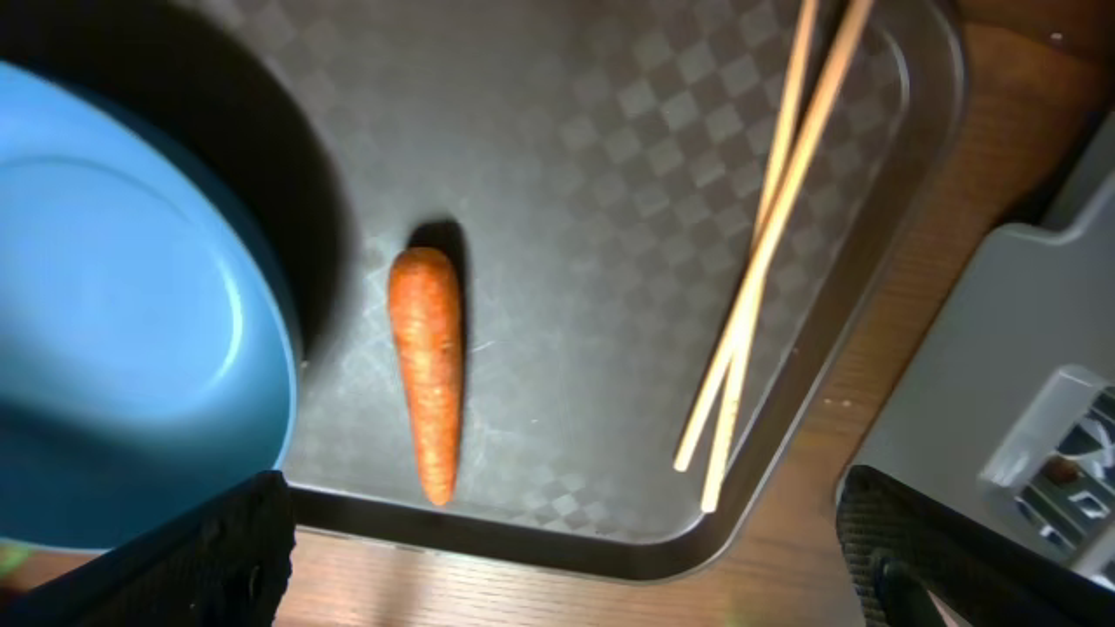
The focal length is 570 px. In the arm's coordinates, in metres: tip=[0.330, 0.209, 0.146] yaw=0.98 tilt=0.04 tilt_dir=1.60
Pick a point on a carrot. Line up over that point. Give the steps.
Carrot: at (424, 295)
Going straight down, the gripper lands at: (541, 249)
Gap right in the picture ≈ -0.045 m
Gap up in the picture ≈ -0.010 m
Picture right, in the arm's axes = (cos(yaw), sin(yaw)) = (cos(0.98), sin(0.98)) = (0.557, 0.830)
Picture up, in the arm's axes = (-sin(yaw), cos(yaw)) = (-0.830, 0.557)
Move = gap right × picture right + gap up × picture up = -0.045 × (0.557, 0.830) + (-0.010) × (-0.830, 0.557) = (-0.017, -0.043) m
New position = tip + move = (0.330, 0.209) + (-0.017, -0.043) = (0.313, 0.166) m
Length of the move = √((-0.017)² + (-0.043)²) = 0.046 m
Lined up to begin with (within 0.02 m)? 0.046 ≥ 0.02, so no
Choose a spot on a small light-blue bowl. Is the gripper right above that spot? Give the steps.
Small light-blue bowl: at (152, 350)
Going straight down, the gripper lands at: (541, 249)
Gap right in the picture ≈ -0.174 m
Gap up in the picture ≈ -0.046 m
Picture right, in the arm's axes = (cos(yaw), sin(yaw)) = (cos(0.98), sin(0.98)) = (0.557, 0.830)
Picture up, in the arm's axes = (-sin(yaw), cos(yaw)) = (-0.830, 0.557)
Move = gap right × picture right + gap up × picture up = -0.174 × (0.557, 0.830) + (-0.046) × (-0.830, 0.557) = (-0.059, -0.170) m
New position = tip + move = (0.330, 0.209) + (-0.059, -0.170) = (0.271, 0.039) m
Length of the move = √((-0.059)² + (-0.170)²) = 0.180 m
Lined up (within 0.02 m)? 0.180 ≥ 0.02, so no
